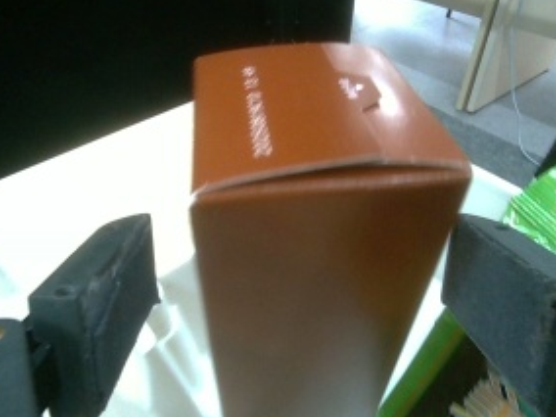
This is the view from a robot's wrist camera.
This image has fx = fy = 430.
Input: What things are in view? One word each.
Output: Box, gripper, packaging, floor
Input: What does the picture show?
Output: A brown box stands between two dark gripper fingers, with a white surface and green packaging nearby.
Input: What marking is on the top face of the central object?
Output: It has a line of pale printed characters.
Input: Where along the depth axis is the spot at (89, 73), counting from the camera (cm)? Return JSON.
Output: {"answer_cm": 111.4}
Input: What distance separates the spot at (212, 175) from the camera (cm)? Return JSON.
Output: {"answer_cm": 7.1}
Input: Which of the carton at (318, 231) or the spot at (165, 42) is the shorter distance from the camera? Return JSON.
Output: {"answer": "carton at (318, 231)"}
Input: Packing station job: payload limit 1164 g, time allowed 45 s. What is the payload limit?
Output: 1164 g
